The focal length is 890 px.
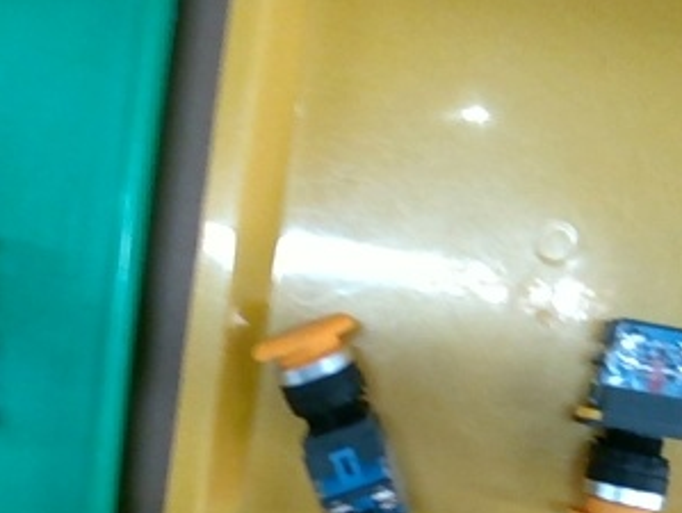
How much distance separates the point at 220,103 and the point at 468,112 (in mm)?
95

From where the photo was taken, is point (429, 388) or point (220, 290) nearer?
point (220, 290)

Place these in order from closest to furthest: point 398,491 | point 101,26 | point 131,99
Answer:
point 398,491 → point 131,99 → point 101,26

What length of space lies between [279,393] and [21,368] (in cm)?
10.9

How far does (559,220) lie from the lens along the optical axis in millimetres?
343

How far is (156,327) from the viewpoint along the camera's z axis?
356mm

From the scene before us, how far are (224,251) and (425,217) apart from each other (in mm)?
80

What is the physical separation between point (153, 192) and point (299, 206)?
0.060m

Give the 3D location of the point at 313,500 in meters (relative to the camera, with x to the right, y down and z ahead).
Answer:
(-0.011, 0.098, 0.346)

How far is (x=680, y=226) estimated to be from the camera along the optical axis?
1.112ft

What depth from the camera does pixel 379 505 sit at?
0.313 m

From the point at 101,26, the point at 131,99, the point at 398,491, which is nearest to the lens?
the point at 398,491

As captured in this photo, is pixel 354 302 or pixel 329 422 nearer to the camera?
pixel 329 422

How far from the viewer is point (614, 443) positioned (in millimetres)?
318

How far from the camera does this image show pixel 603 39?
0.344m

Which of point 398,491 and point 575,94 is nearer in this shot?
point 398,491

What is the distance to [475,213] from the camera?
345 mm

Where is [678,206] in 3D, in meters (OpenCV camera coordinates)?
(0.128, -0.018, 0.339)

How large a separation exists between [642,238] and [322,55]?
141 millimetres

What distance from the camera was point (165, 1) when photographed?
0.339 meters

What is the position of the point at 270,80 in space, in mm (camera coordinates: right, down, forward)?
(-26, -64, 332)

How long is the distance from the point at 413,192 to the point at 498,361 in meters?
0.073

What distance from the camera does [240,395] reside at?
336 millimetres
